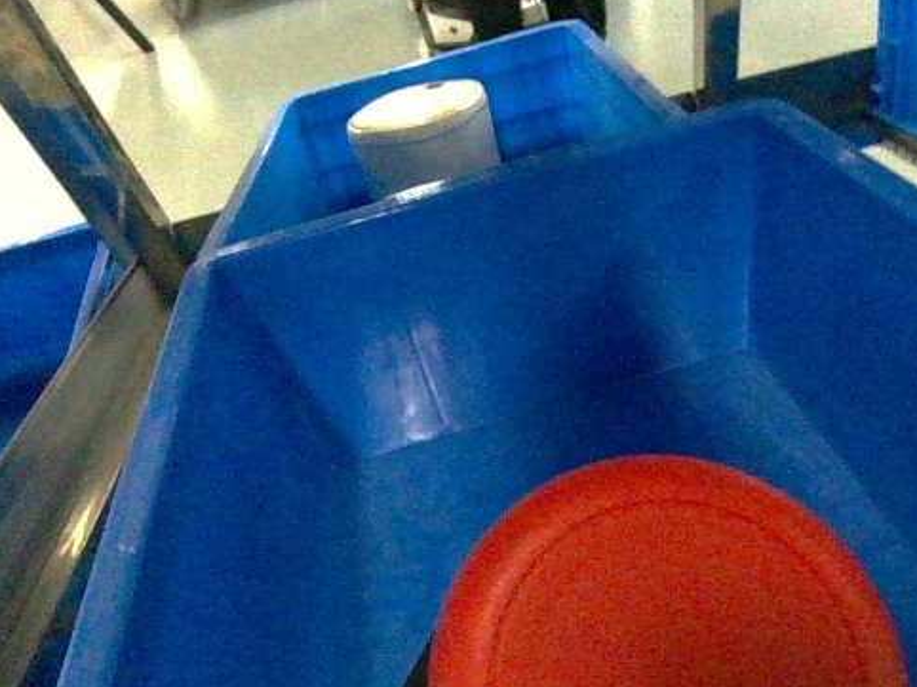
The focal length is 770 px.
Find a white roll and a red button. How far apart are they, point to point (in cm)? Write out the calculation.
White roll: pixel (423, 132), depth ≈ 72.6 cm
Red button: pixel (670, 670), depth ≈ 6.1 cm
Offset across the image ≈ 32.5 cm
Depth offset = 72.6 − 6.1 = 66.5 cm
Distance = √(offset across the image² + depth offset²) = √(32.5² + 66.5²) = 74.0 cm
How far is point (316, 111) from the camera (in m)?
0.81
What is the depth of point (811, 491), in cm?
43.9
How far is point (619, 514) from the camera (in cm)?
6.5
